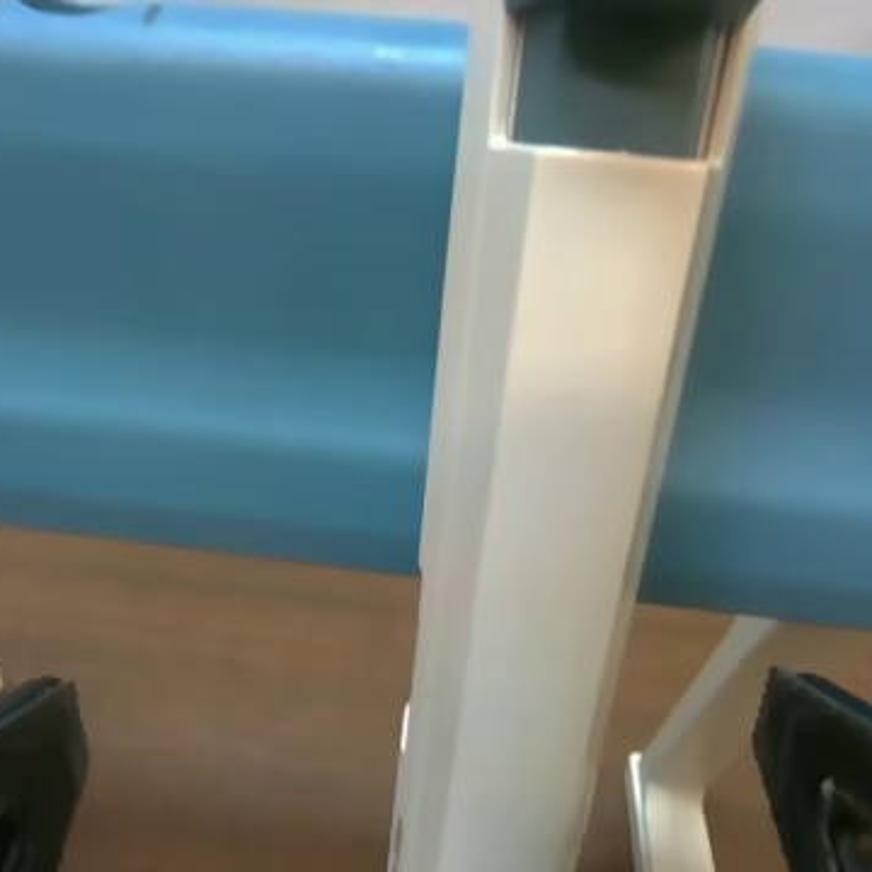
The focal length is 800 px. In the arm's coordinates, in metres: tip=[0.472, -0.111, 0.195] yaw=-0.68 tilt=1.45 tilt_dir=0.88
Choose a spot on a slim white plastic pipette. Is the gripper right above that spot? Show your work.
Slim white plastic pipette: at (563, 485)
Spot straight below the gripper: (426, 685)
Offset right in the image ≈ 0.011 m
Offset up in the image ≈ -0.005 m (measured in the arm's xy plane; from this camera angle, the point appears above the landing spot)
Image right, in the arm's axes = (cos(yaw), sin(yaw)) = (cos(-0.68), sin(-0.68)) = (0.778, -0.629)
Image up, in the arm's axes = (-sin(yaw), cos(yaw)) = (0.629, 0.778)
Move = offset right × image right + offset up × image up = 0.011 × (0.778, -0.629) + (-0.005) × (0.629, 0.778) = (0.005, -0.011) m
New position = tip + move = (0.472, -0.111) + (0.005, -0.011) = (0.477, -0.122) m
Length of the move = √(0.005² + (-0.011)²) = 0.012 m
Lined up (within 0.02 m)? 0.012 < 0.02, so yes
